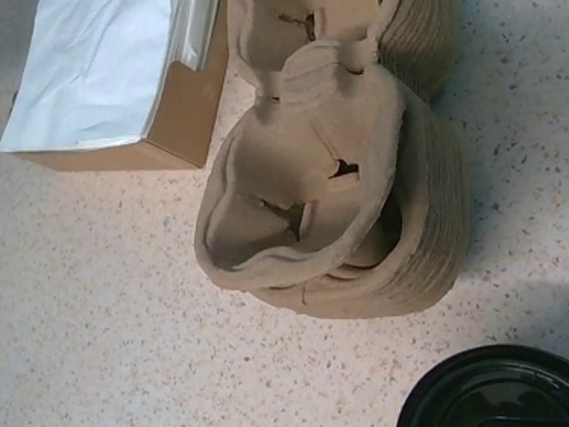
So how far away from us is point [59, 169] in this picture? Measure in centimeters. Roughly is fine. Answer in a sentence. Point [59, 169] sits 56 centimeters from the camera.
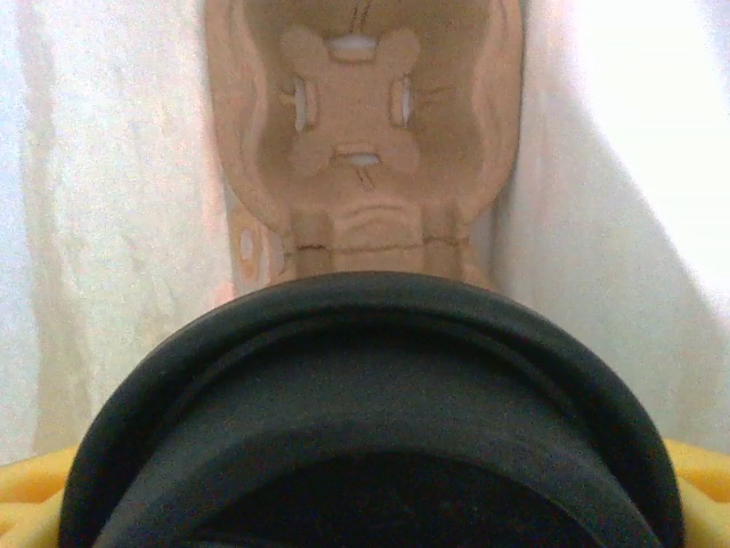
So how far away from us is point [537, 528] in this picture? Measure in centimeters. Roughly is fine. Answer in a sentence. Point [537, 528] sits 5 centimeters from the camera.
